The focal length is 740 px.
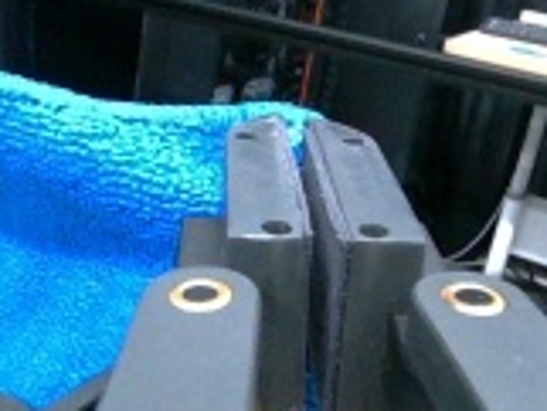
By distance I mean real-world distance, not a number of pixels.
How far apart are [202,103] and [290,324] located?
5.318 feet

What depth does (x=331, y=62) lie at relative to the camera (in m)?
2.089

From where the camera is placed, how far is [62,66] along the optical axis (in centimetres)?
161.2

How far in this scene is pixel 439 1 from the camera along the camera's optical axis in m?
1.493

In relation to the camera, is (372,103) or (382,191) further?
(372,103)

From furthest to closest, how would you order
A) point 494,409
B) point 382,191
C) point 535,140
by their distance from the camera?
1. point 535,140
2. point 382,191
3. point 494,409

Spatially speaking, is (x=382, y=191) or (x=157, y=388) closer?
(x=157, y=388)

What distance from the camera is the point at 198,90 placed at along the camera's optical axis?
1656mm

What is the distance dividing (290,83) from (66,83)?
0.730m

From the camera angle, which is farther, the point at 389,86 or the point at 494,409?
the point at 389,86

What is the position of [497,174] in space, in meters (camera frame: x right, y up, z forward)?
(0.603, 0.086, 2.032)

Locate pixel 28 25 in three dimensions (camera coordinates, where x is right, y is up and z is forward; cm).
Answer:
(-52.7, 38.8, 154.0)

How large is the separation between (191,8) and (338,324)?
1.260 m

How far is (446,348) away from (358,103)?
1864 millimetres

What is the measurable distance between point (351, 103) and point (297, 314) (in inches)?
74.88

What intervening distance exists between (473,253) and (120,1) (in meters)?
1.232

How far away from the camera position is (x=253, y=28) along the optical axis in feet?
4.041

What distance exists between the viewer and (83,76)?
160.6 centimetres

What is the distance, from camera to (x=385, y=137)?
1.728 m

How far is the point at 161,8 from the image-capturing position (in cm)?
131.5

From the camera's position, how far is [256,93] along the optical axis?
205.3cm

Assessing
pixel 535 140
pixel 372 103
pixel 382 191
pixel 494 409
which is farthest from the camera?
pixel 372 103

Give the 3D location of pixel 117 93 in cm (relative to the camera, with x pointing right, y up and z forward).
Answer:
(-34.4, 24.7, 159.5)
